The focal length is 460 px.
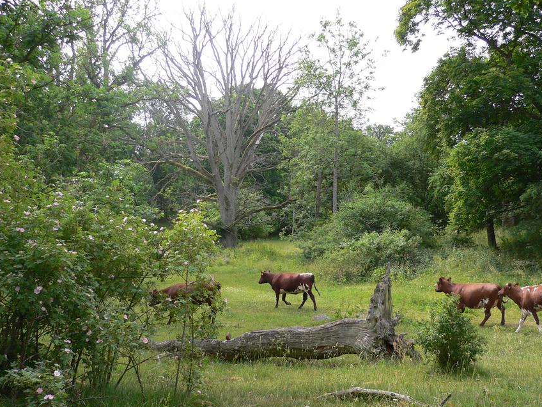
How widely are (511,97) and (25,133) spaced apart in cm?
2037

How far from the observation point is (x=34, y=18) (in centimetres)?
1285

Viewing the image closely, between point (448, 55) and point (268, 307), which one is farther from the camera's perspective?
point (448, 55)

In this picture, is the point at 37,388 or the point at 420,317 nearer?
the point at 37,388

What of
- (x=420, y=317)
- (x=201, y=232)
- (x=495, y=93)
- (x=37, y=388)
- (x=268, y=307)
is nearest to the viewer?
(x=37, y=388)

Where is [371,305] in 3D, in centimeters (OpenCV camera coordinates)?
(194, 198, 894)

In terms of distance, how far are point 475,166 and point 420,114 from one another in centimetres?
741

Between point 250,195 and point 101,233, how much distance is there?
1288 inches

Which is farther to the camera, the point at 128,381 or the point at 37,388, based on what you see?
the point at 128,381

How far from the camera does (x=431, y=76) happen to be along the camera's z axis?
24.0 meters

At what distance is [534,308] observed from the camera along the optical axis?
1168cm

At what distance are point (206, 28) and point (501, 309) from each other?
97.4ft

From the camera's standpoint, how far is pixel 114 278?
18.9 ft

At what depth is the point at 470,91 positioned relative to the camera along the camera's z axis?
2184cm

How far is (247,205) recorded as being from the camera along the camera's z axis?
38317 mm

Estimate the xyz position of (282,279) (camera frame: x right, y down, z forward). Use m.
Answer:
(0.43, 2.73, 16.52)

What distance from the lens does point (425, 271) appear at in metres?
20.8

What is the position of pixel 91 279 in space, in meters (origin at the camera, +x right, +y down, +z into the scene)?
(-2.10, 0.89, 5.50)

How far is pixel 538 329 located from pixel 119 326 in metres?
10.6

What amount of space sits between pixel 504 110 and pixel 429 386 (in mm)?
19582

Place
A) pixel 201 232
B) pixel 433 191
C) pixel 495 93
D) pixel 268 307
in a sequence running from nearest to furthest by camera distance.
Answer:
pixel 201 232, pixel 268 307, pixel 495 93, pixel 433 191

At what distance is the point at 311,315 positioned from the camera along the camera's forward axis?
14110mm

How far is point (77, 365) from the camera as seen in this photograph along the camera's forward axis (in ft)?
17.6
